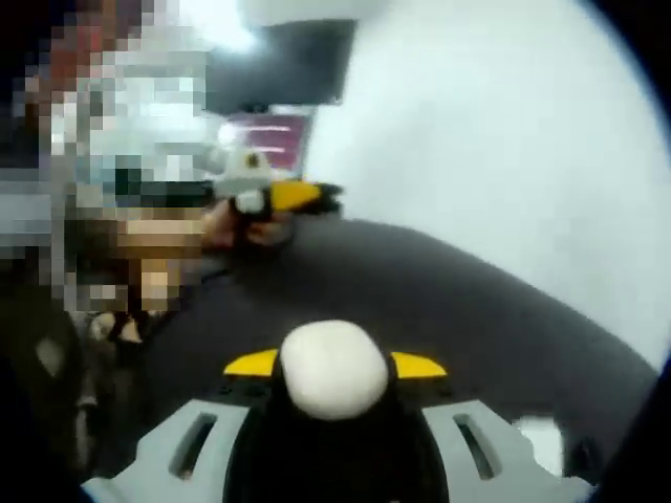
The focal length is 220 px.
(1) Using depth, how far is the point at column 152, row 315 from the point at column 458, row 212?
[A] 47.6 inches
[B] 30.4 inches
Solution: [B]
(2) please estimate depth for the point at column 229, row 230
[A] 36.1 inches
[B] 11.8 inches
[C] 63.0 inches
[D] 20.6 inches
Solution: [B]
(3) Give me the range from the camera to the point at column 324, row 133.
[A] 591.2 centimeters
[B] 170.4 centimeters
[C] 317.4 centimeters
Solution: [B]
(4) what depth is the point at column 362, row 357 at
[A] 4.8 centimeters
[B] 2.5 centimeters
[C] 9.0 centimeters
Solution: [C]
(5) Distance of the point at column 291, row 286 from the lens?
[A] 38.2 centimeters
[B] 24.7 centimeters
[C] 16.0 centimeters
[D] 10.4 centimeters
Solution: [B]
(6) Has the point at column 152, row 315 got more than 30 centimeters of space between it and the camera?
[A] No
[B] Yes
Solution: [A]
